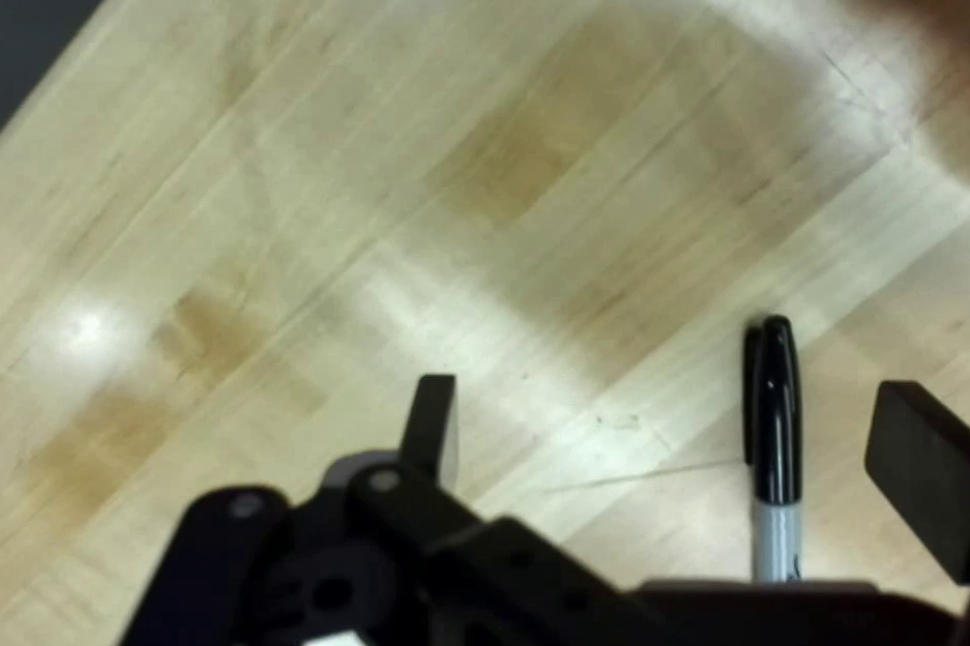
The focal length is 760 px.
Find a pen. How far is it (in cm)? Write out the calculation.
Pixel: (772, 408)
Endpoints: (744, 449), (800, 447)
Size in pixels = sqrt((800 - 744)**2 + (449 - 447)**2) = 56 px
True size ~ 1.5 cm
Depth = focal length * true size / size in pixels = 760 * 1.5 / 56 = 20.4 cm
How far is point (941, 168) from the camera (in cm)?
19.7
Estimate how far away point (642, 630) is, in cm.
7.6
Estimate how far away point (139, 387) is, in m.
0.251
